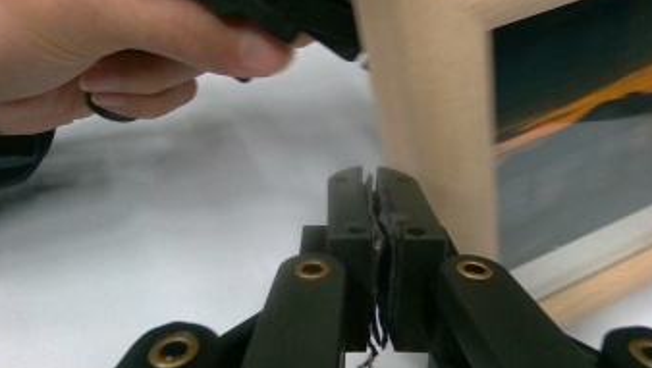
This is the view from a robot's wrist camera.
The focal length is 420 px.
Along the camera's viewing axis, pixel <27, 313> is 169 mm out.
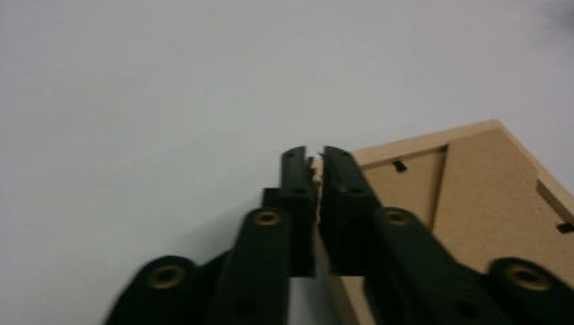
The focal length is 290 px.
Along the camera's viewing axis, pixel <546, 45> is 268 mm out.
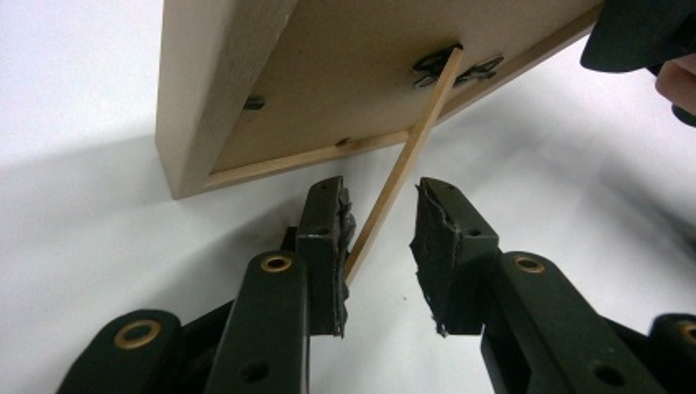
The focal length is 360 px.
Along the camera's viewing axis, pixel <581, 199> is 226 mm out.
